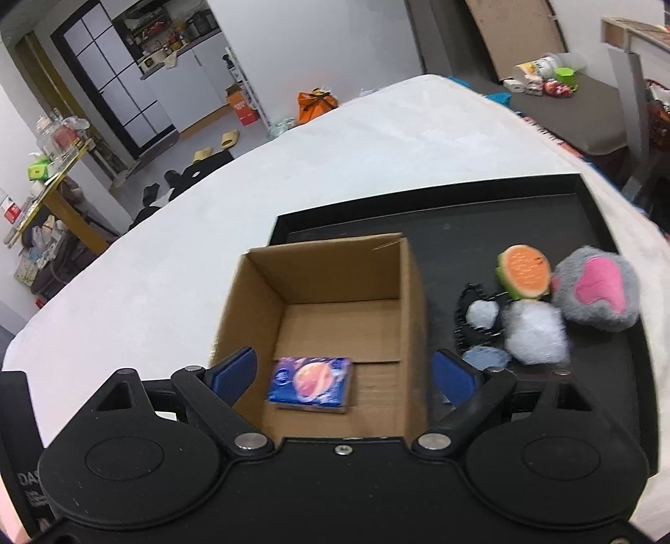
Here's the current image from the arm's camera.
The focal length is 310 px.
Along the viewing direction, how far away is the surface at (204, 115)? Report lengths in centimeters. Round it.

~219 cm.

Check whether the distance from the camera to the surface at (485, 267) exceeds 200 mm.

Yes.

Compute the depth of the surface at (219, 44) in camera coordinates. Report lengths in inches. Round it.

~70 in.

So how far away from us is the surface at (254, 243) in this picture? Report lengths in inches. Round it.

~17 in.

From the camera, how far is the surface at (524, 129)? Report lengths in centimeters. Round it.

~38 cm.

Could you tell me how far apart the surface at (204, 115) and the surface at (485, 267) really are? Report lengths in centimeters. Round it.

~267 cm.

